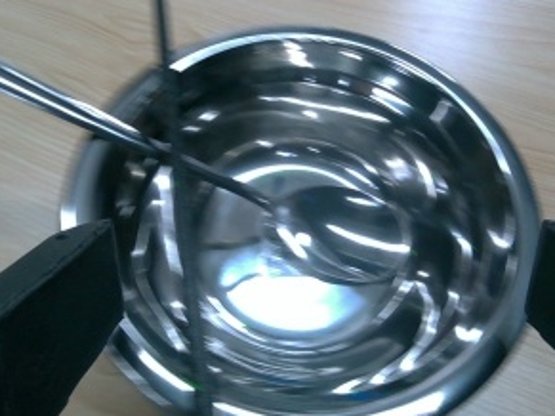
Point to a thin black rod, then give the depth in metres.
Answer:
[184,268], 0.139 metres

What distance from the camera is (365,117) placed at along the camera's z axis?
162 millimetres

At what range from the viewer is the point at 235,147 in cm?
16.6

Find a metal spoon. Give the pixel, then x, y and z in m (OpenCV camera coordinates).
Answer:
(63,111), at (-0.062, -0.028, 0.120)

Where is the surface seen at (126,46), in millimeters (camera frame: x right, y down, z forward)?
(-79, -84, 218)

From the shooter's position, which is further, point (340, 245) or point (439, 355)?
point (340, 245)

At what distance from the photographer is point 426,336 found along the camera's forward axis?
12.0cm

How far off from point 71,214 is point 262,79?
0.279 feet

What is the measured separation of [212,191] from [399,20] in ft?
0.521

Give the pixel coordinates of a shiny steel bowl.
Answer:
(330,104)

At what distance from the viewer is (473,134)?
0.446ft

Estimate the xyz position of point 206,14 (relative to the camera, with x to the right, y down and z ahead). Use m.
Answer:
(-0.039, -0.109, 0.232)

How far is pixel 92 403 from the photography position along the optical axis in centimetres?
13.7

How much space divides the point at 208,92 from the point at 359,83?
0.057m

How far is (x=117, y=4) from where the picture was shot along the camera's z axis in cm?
23.4

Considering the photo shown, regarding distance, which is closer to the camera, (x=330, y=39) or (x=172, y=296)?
(x=172, y=296)

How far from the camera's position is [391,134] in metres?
0.159

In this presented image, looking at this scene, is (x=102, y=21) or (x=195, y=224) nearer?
(x=195, y=224)

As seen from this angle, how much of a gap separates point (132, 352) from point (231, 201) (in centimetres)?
7.5

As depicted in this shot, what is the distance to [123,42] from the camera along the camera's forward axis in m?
0.219
